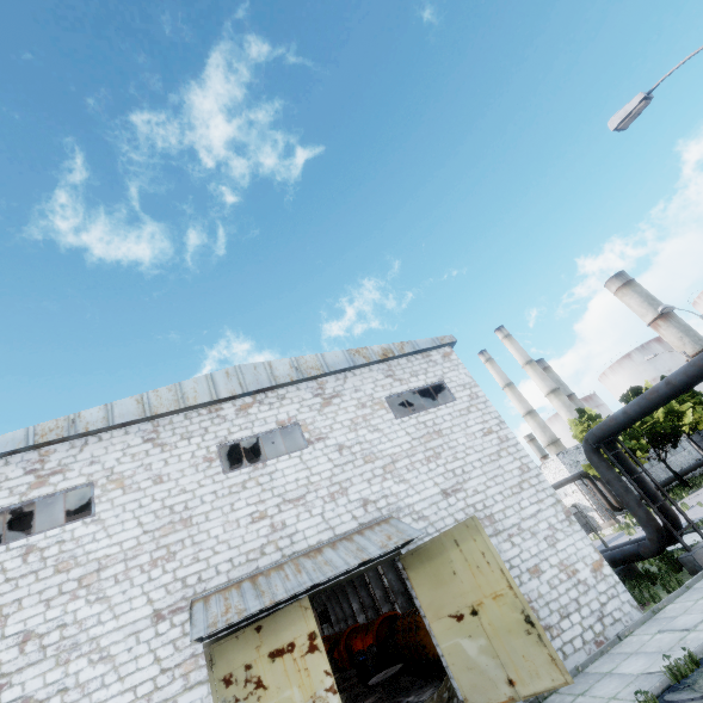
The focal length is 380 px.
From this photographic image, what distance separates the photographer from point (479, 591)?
9923mm

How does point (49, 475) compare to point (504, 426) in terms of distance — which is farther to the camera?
point (504, 426)

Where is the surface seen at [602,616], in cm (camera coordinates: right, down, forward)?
(747, 798, 1148)

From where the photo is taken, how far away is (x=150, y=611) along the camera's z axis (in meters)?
9.30

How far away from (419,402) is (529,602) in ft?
33.4

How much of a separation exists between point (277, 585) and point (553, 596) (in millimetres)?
8374

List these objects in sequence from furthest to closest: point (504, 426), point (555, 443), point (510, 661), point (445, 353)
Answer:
1. point (555, 443)
2. point (445, 353)
3. point (504, 426)
4. point (510, 661)

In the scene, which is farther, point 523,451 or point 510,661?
point 523,451

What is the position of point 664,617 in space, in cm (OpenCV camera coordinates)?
(877, 755, 1086)

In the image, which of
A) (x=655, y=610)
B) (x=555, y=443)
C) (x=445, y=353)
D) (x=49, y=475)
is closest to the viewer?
(x=49, y=475)

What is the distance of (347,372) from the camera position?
15.4 m

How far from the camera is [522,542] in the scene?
12409 millimetres

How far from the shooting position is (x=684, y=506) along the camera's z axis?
25944mm

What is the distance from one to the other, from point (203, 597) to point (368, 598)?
2955 centimetres

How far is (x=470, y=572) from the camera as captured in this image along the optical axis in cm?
1014

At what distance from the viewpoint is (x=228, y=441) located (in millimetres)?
12540

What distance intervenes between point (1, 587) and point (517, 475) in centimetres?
1549

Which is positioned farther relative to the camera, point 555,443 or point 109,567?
point 555,443

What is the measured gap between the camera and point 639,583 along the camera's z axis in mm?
14379

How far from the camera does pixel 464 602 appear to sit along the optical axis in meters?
10.0

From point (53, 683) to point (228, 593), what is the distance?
3.99m

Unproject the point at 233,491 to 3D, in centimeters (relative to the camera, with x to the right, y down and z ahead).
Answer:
(-367, 437, 1156)

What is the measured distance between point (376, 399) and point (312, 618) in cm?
770
